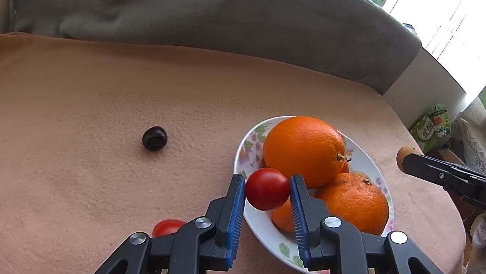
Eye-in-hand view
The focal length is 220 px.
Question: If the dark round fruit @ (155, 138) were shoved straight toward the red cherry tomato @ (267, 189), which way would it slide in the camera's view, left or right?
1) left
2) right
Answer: 2

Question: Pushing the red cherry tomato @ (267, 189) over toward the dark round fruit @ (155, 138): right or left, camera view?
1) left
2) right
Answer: 1

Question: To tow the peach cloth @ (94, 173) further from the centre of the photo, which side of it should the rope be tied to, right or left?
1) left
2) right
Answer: 1

